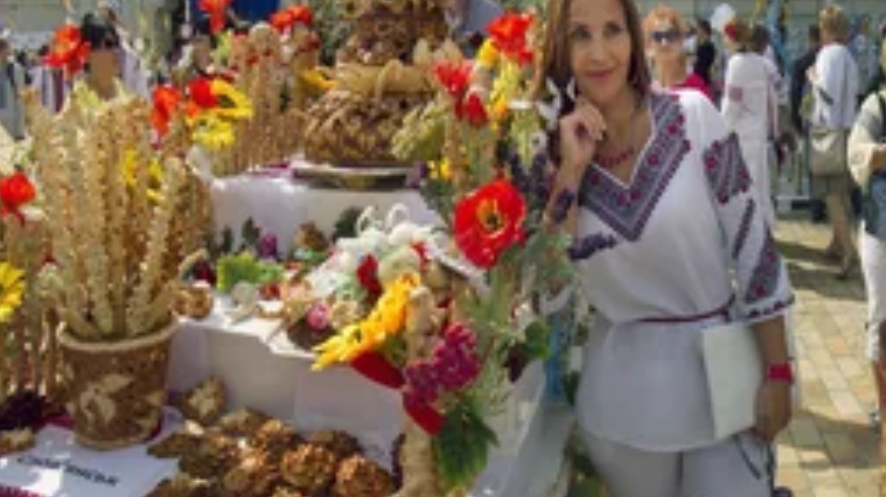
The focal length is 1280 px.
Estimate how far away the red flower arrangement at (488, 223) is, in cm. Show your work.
Edges: (488, 181), (488, 269)
Actual size ≈ 19.9 cm
Apparent size = 269 - 181 = 88 px
Depth = focal length × actual size / apparent size = 1280 × 19.9 / 88 = 289.5 cm
